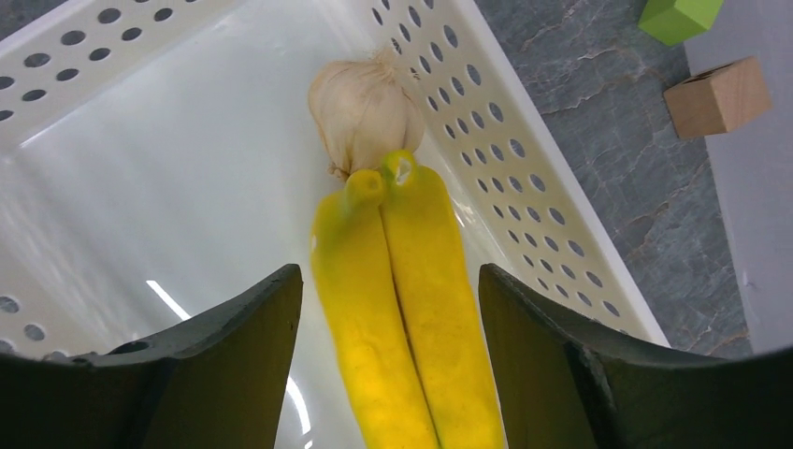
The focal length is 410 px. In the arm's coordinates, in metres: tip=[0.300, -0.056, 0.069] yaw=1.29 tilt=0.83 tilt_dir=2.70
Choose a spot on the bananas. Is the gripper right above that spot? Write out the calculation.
Bananas: pixel (402, 309)
Where the gripper would land: (385, 265)
Gap right in the image ≈ 0.008 m
Gap up in the image ≈ -0.020 m
Image right, in the arm's axes = (cos(yaw), sin(yaw)) = (cos(1.29), sin(1.29)) = (0.277, 0.961)
Image up, in the arm's axes = (-sin(yaw), cos(yaw)) = (-0.961, 0.277)
Move = gap right × image right + gap up × image up = 0.008 × (0.277, 0.961) + (-0.020) × (-0.961, 0.277) = (0.021, 0.002) m
New position = tip + move = (0.300, -0.056) + (0.021, 0.002) = (0.321, -0.054) m
Distance to move = √(0.021² + 0.002²) = 0.021 m
Lined up (within 0.02 m)? 0.021 ≥ 0.02, so no
